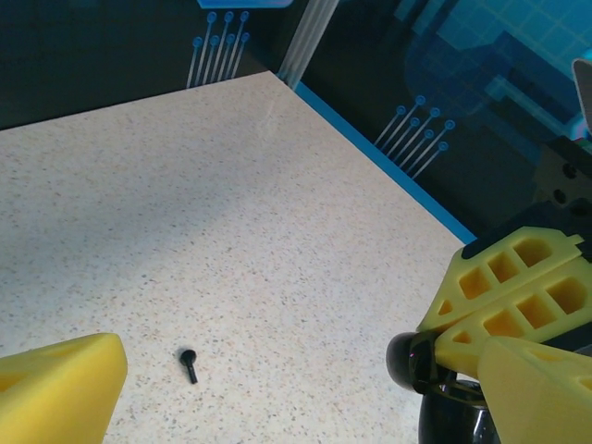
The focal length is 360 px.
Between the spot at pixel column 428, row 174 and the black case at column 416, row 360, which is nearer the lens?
The black case at column 416, row 360

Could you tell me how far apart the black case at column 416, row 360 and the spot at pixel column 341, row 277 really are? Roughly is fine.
394 millimeters

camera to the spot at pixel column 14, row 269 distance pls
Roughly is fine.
345 millimeters

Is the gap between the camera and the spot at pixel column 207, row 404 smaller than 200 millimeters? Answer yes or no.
No

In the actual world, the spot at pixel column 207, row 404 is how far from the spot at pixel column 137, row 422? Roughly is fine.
63 millimeters

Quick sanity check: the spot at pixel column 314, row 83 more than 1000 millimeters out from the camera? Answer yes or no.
No

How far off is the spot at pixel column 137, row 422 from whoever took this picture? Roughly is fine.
313 millimeters

